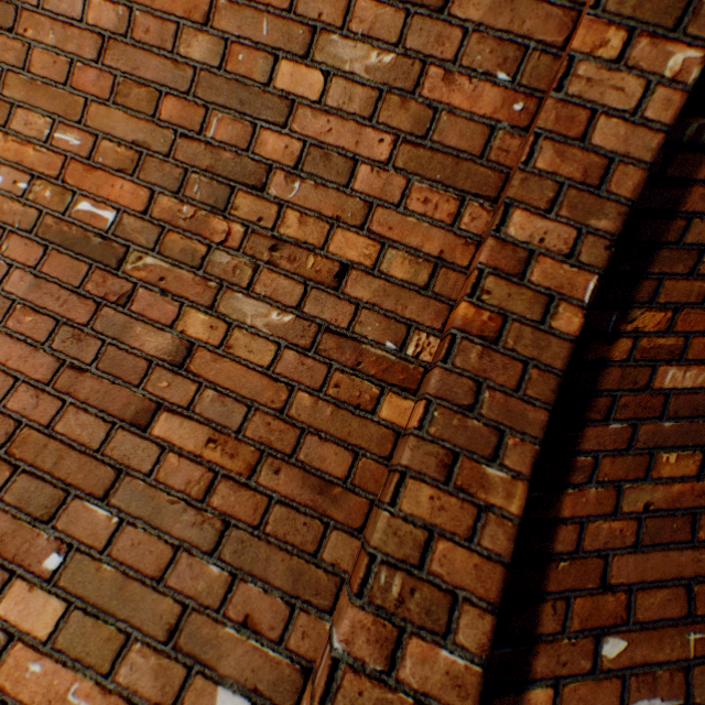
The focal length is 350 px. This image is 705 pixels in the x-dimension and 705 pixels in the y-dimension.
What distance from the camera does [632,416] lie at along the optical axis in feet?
3.37

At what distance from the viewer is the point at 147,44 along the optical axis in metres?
1.04

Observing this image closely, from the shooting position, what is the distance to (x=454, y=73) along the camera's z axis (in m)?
0.91

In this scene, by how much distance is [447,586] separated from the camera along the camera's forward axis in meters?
0.69

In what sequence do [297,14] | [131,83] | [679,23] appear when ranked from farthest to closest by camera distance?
1. [131,83]
2. [297,14]
3. [679,23]

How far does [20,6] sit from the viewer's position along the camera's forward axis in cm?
108

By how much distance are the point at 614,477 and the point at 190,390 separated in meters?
1.21

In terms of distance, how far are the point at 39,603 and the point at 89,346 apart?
619mm

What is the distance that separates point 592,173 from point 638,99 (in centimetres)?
17

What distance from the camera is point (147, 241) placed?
1.05 m

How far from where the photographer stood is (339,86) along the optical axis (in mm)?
963

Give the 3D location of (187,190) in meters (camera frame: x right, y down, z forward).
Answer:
(-0.49, -0.48, 1.04)

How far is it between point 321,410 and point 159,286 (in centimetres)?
60

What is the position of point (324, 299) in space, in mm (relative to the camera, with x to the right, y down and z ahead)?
(-79, -151, 994)

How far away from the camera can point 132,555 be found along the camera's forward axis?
2.76ft

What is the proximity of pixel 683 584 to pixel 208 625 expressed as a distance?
3.97 ft

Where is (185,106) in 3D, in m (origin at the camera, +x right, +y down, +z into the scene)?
(-0.49, -0.72, 1.04)

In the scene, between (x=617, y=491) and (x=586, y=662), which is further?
(x=617, y=491)

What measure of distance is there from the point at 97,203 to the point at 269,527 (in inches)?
42.2

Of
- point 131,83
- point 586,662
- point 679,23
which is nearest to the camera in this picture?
point 679,23

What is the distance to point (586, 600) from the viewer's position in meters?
0.89

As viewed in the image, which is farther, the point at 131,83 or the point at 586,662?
the point at 131,83

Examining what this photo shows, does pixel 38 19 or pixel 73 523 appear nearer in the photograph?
pixel 73 523
